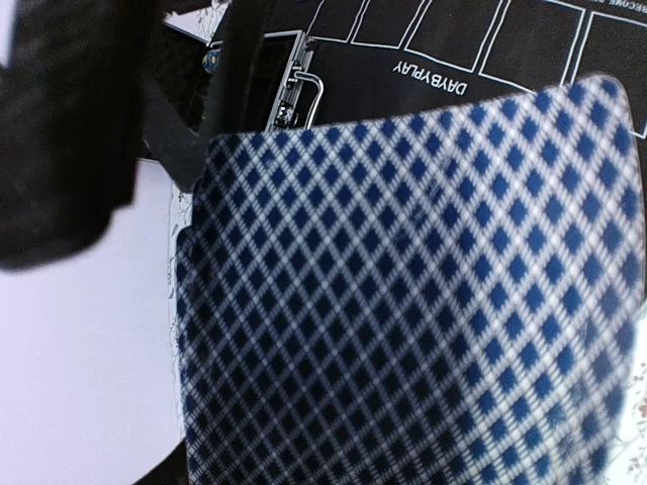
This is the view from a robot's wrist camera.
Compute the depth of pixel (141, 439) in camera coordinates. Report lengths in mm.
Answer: 470 millimetres
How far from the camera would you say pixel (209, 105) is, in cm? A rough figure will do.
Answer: 8 centimetres
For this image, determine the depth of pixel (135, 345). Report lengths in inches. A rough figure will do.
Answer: 19 inches
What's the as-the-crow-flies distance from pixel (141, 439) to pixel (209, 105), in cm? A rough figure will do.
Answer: 61 centimetres
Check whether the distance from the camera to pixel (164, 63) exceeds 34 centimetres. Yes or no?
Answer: yes
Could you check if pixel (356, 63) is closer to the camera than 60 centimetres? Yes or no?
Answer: yes
